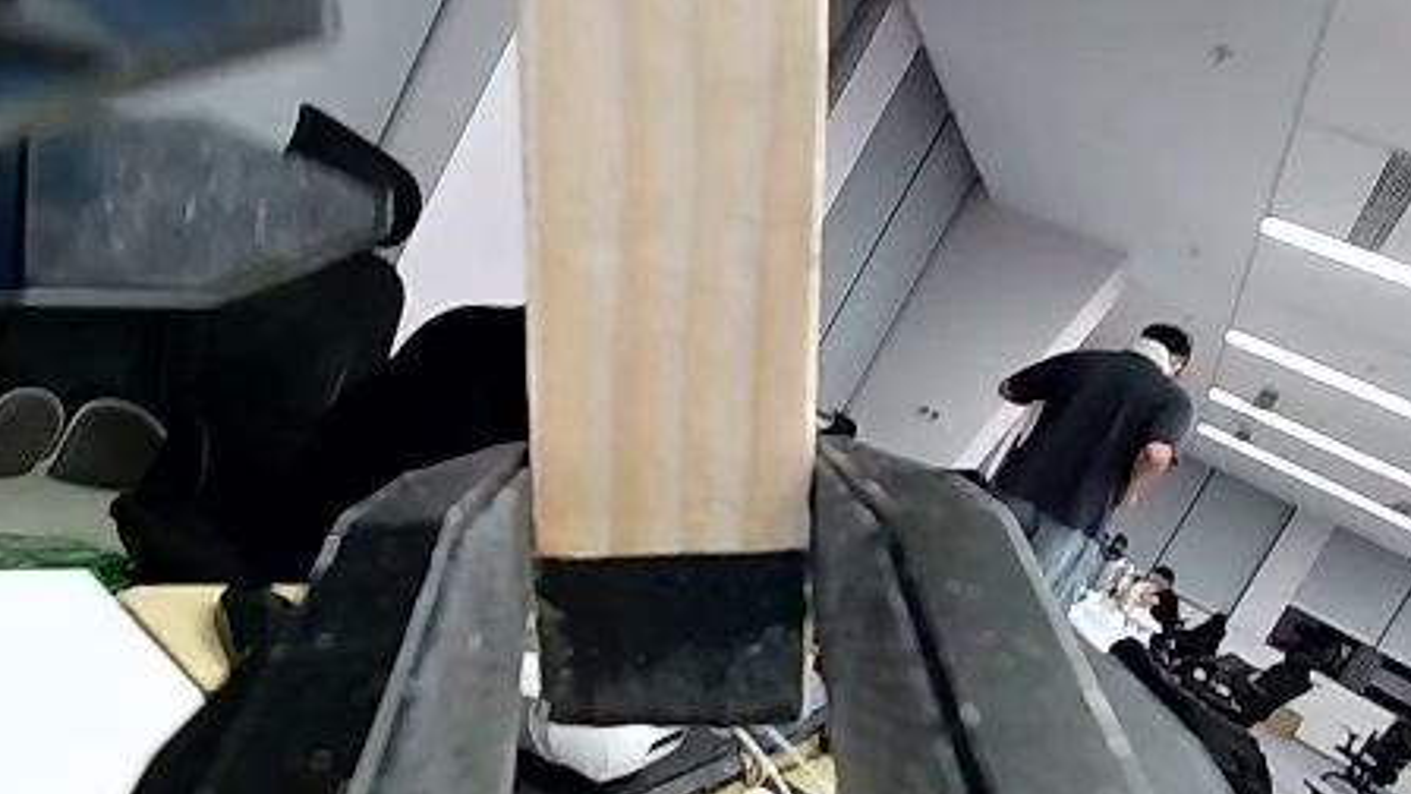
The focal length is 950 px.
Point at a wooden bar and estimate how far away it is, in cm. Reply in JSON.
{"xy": [666, 64], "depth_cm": 9.0}
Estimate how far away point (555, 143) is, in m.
0.09
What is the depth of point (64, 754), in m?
0.48
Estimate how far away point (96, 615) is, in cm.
60.1
